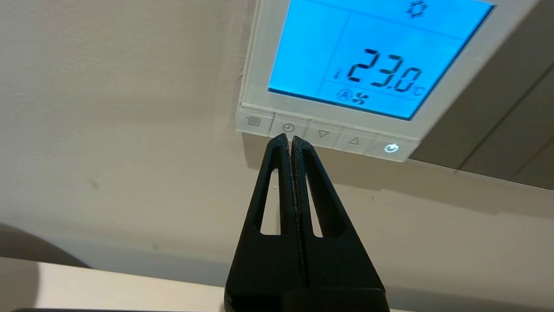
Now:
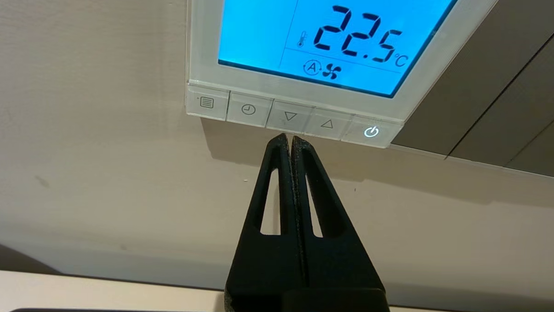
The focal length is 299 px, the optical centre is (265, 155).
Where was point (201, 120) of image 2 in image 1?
[242, 134]
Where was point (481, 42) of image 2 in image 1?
[486, 77]
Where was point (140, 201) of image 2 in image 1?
[178, 204]
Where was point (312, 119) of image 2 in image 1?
[341, 136]
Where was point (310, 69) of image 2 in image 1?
[342, 97]
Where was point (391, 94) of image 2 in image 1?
[410, 117]
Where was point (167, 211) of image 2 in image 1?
[201, 214]
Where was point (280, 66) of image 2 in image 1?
[318, 94]
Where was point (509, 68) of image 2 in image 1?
[510, 98]
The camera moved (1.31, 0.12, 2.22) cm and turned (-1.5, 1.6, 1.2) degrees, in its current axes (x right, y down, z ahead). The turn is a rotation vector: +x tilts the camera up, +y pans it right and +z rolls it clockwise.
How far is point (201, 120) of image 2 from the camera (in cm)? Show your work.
Same point in image 1: (242, 134)
Lens distortion: small
Corrected for the turn = (242, 134) rotated by (1.5, -1.6, -1.2) degrees = (233, 127)
Shift in x = 233 - 201 = 32 px
Pixels from centre = 233 - 265 = -32 px
Depth = (focal length * move right - pixels from centre * move ahead) / shift = (299 * 1.31 - (-32) * 2.22) / 32 = (391.69 - (-71.04)) / 32 = 462.73 / 32 = 14.5 cm
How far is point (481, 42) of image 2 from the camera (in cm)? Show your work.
Same point in image 1: (486, 77)
Lens distortion: small
Corrected for the turn = (486, 77) rotated by (1.5, -1.6, -1.2) degrees = (473, 66)
Shift in y = 66 - 42 = 24 px
Pixels from centre = 66 - 155 = -89 px
Depth = (focal length * move down - pixels from centre * move ahead) / shift = (299 * 0.12 - (-89) * 2.22) / 24 = (35.88 - (-197.58)) / 24 = 233.46 / 24 = 9.7 cm
